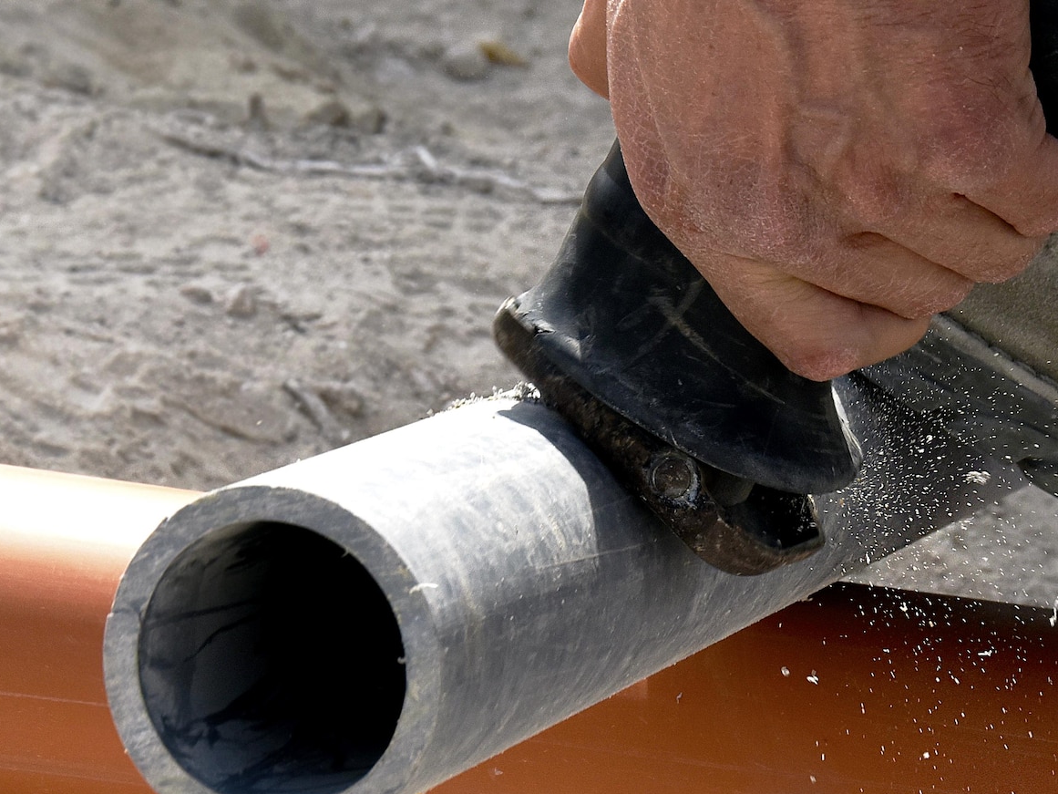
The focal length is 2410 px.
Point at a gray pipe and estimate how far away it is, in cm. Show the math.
Pixel: (440, 607)
Opposite edges: (112, 702), (1001, 476)
Size in pixels = sqrt((1001 - 112)**2 + (702 - 476)**2) = 917 px
Actual size ~ 19.9 cm
Distance = focal length * actual size / size in pixels = 2410 * 19.9 / 917 = 52.3 cm
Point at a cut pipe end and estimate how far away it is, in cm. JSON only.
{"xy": [261, 665], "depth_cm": 53.7}
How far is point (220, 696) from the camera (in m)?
0.524
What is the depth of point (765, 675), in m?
0.762
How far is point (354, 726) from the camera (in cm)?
54.2
